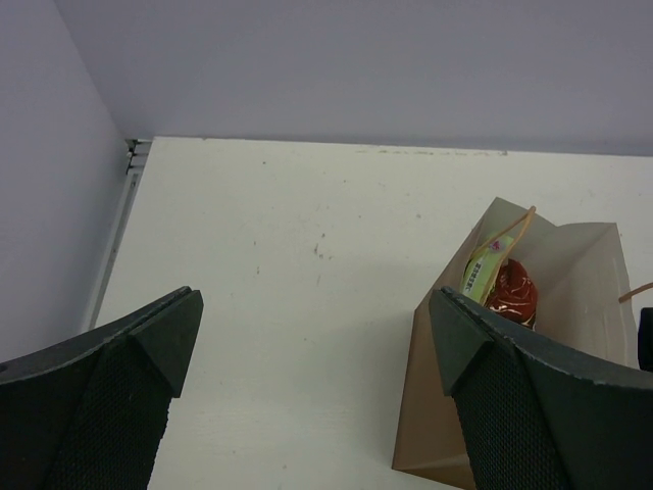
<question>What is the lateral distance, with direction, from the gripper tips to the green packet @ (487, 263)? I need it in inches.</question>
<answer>right: 5.2</answer>
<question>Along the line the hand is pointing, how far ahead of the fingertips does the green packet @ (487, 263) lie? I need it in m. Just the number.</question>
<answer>0.119</answer>
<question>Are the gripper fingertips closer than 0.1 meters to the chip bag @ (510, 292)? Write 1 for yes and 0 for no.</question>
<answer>0</answer>
